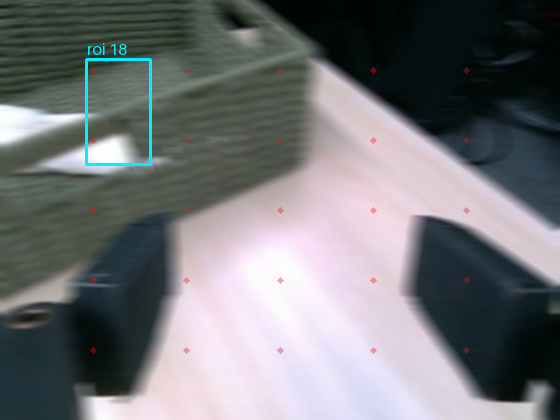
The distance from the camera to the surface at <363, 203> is 34.7cm.
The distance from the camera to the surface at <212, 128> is 27.9cm.
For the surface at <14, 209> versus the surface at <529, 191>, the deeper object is the surface at <529, 191>.
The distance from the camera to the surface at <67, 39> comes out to 40.7cm.
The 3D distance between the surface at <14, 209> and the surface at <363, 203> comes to 27.0cm.
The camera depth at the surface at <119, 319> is 6.6cm.
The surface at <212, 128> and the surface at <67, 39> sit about 26.1cm from each other.
